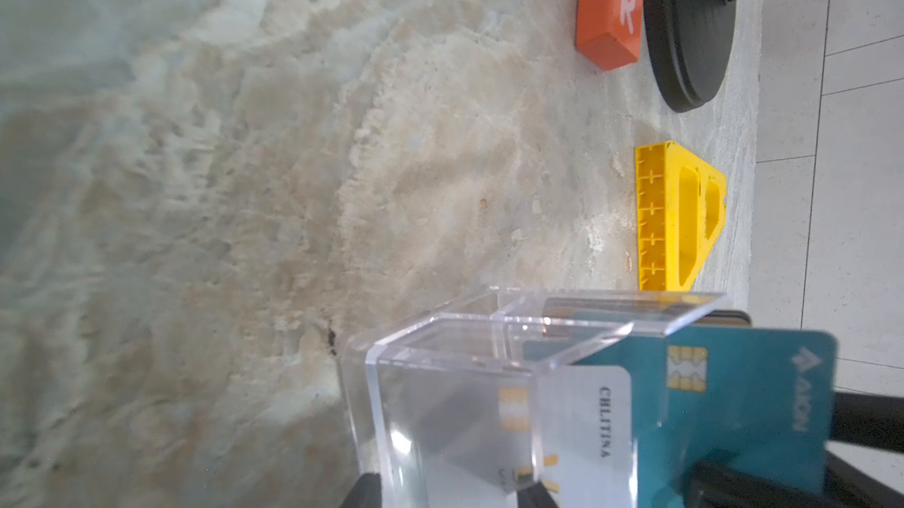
Would a leftward sideways sweep of the gripper, in the camera's view, be the direction that could clip the orange block @ (609,21)? no
Moving the round-based stand @ (688,14) the greatest distance sideways to touch a side border, which border, right or left, would it touch? left
